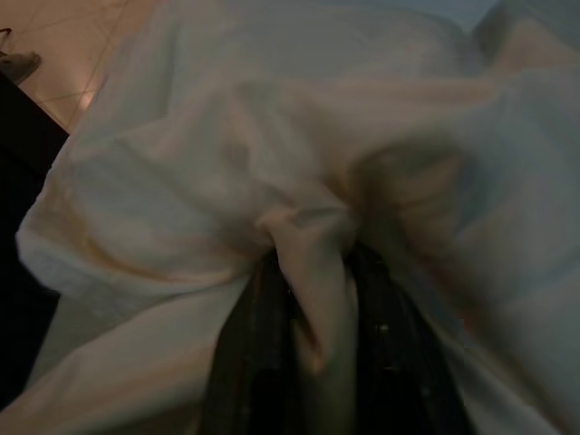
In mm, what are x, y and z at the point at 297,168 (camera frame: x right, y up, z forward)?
(1, 11, 83)

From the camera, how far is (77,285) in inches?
4.58

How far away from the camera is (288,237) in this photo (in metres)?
0.078

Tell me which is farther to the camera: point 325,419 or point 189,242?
point 189,242

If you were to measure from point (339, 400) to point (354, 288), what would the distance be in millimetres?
21

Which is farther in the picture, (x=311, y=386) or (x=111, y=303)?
(x=111, y=303)

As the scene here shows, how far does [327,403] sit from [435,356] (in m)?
0.021

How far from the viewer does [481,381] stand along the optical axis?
77 millimetres

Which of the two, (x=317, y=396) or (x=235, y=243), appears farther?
(x=235, y=243)

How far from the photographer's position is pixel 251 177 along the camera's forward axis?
0.088m

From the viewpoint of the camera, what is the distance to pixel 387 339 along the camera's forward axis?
0.211 ft

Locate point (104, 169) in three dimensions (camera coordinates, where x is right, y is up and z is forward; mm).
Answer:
(-57, 15, 110)

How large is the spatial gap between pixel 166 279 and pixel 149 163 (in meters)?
0.034

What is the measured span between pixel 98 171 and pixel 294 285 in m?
0.074

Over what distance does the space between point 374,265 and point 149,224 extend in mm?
66

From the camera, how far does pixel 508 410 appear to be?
0.075m

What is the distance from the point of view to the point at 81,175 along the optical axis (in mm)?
111

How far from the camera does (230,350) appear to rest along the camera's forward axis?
6.5 centimetres

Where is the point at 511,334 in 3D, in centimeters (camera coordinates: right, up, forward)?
(4.8, -2.6, 8.0)

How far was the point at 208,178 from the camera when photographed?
9.7 cm
